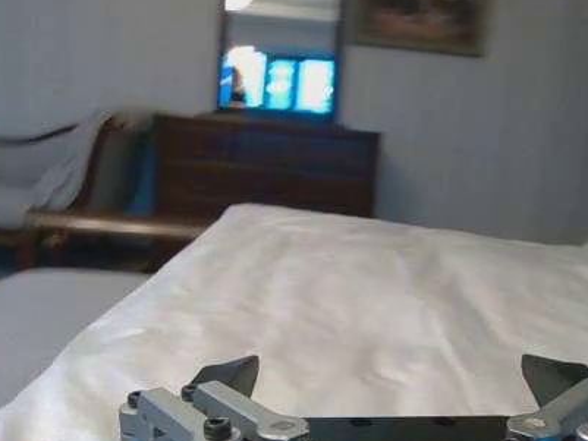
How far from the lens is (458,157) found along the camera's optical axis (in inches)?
137.23

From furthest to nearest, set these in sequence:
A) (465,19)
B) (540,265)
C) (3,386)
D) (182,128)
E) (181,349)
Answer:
(465,19)
(182,128)
(540,265)
(3,386)
(181,349)

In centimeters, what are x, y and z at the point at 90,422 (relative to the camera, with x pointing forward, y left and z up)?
(43.7, 14.8, -14.8)

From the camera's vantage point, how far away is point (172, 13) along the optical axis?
341.2cm

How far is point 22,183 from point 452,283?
3089 millimetres

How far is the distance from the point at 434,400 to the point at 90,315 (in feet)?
2.917

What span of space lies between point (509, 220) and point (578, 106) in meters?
0.823

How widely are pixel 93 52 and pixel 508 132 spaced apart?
8.149 ft

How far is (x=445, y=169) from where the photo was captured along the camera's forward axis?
3.498 m

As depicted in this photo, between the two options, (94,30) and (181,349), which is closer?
(181,349)

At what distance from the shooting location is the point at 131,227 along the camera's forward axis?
1.613 meters

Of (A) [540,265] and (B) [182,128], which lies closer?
(A) [540,265]

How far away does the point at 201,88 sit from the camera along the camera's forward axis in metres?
3.466

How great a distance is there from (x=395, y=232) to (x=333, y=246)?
0.978 feet

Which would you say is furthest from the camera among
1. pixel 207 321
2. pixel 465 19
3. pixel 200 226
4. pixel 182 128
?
pixel 465 19

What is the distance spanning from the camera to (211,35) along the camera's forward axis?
3422mm

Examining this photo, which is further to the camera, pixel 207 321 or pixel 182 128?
pixel 182 128

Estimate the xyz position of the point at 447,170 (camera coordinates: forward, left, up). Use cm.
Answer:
(349.9, -95.0, 30.9)

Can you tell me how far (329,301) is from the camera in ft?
2.582

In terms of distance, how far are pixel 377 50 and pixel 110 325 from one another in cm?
301.9

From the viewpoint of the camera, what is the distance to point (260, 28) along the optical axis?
132.99 inches

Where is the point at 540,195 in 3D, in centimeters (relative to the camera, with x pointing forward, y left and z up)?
(350.6, -155.2, 16.0)

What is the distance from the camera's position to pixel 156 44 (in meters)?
3.439
